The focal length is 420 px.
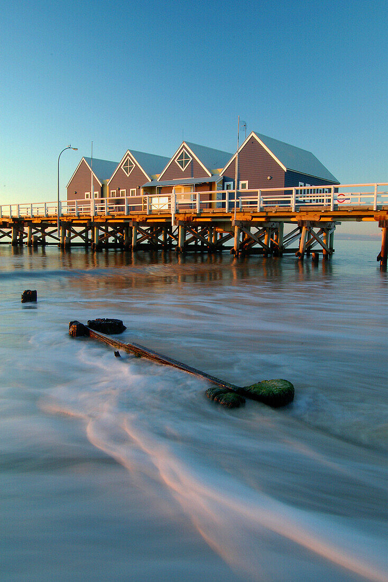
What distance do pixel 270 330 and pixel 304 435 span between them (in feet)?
11.9

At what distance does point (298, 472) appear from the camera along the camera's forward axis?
249cm

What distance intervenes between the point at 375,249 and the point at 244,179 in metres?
34.8

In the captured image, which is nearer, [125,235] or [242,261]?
[242,261]

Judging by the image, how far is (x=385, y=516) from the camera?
2.07 metres

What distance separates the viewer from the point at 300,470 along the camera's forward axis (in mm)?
2516

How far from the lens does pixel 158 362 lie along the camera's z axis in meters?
4.33

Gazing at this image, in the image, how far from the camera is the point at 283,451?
2.74 meters

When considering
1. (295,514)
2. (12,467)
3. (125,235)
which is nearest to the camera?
(295,514)

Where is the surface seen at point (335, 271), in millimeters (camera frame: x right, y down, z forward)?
(6219, -872, 18547)

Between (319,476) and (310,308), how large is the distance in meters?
6.51

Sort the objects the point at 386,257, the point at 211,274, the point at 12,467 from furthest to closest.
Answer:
the point at 386,257 > the point at 211,274 > the point at 12,467

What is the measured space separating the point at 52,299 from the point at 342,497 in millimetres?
8732

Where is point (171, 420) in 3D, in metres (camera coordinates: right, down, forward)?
(-0.17, 0.98, 3.17)

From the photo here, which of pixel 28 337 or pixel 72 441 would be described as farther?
pixel 28 337

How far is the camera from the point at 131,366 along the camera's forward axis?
436 centimetres

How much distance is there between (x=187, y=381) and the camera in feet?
12.7

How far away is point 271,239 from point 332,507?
26.4 meters

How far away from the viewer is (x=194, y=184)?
36500mm

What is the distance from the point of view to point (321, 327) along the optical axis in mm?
6820

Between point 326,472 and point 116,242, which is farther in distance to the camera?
point 116,242

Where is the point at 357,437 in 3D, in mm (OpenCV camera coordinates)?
(1149, 1033, 2971)

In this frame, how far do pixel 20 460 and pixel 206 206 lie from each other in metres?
34.0
